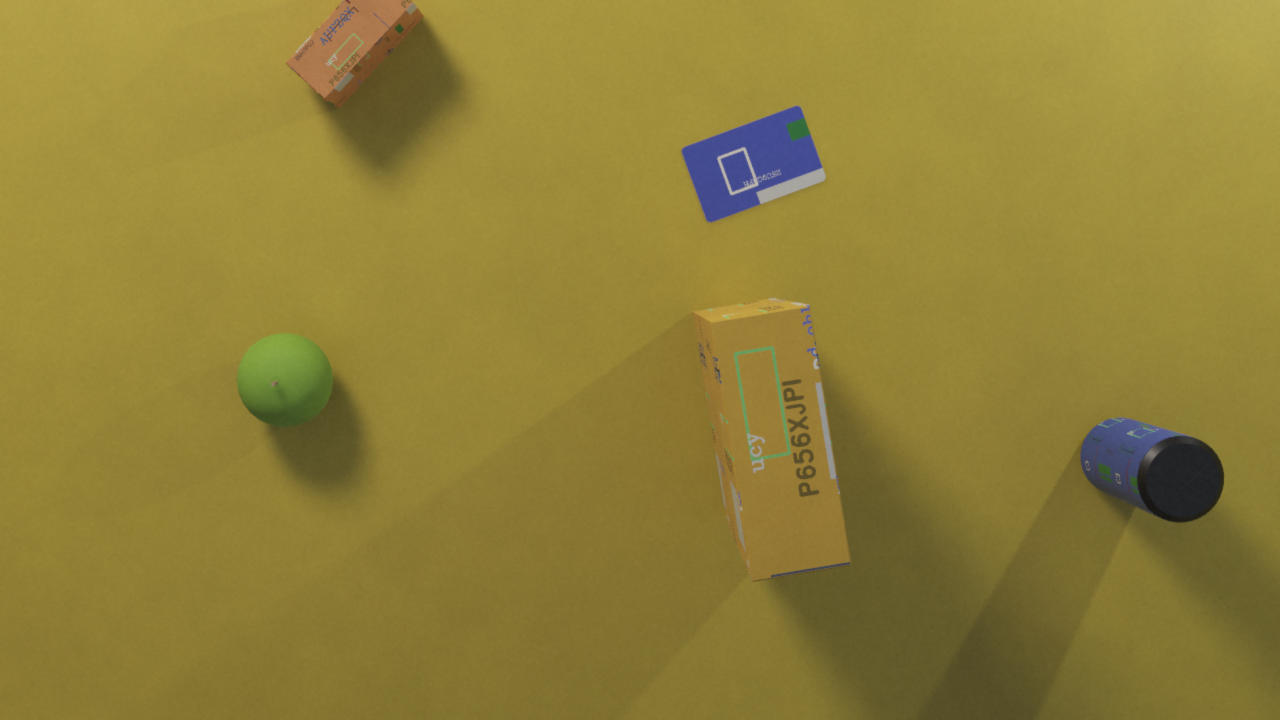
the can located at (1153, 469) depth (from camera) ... 101 cm
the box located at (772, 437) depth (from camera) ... 92 cm
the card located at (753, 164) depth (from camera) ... 113 cm
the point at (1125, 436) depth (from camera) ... 107 cm
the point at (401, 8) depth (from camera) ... 107 cm
